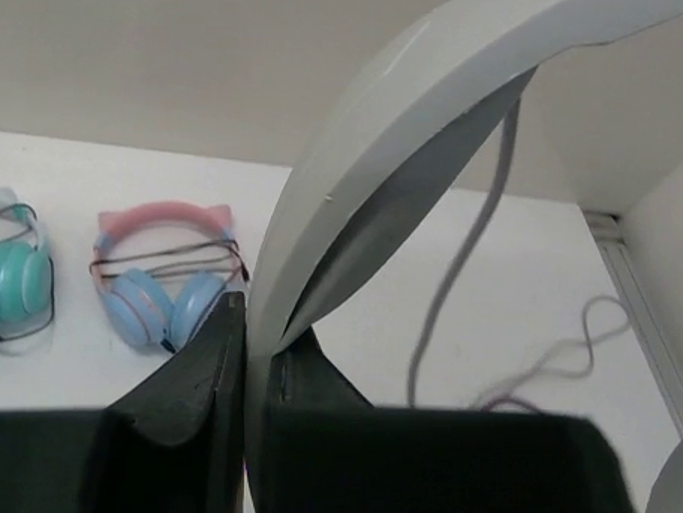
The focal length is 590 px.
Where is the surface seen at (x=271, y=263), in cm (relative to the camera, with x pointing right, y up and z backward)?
(-1.3, -0.1, -10.5)

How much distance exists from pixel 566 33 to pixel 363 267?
51mm

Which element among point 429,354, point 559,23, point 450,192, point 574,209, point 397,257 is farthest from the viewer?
point 574,209

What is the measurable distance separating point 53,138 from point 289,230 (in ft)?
2.664

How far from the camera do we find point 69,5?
24.86 inches

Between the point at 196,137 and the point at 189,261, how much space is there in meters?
0.198

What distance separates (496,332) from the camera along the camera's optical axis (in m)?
0.820

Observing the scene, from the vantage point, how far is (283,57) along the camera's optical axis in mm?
722

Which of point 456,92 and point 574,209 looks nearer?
point 456,92

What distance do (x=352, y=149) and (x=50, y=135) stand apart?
0.821m

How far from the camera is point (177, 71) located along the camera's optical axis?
722 mm

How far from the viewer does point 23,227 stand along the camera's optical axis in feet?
2.257

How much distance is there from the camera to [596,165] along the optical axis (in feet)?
3.125

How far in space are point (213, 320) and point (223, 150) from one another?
0.756 m

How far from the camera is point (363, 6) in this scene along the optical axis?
0.674m

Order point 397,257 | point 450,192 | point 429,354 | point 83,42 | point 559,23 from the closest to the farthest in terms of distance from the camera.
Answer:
point 559,23
point 83,42
point 429,354
point 397,257
point 450,192

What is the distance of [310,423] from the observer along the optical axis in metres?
0.035

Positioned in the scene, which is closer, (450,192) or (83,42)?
(83,42)

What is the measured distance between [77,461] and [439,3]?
72.3cm

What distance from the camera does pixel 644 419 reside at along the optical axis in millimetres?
807

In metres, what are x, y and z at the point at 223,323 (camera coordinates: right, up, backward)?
(-0.025, -0.014, -0.123)

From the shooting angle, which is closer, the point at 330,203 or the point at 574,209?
the point at 330,203

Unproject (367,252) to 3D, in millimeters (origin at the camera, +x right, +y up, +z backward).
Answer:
(5, 1, -109)
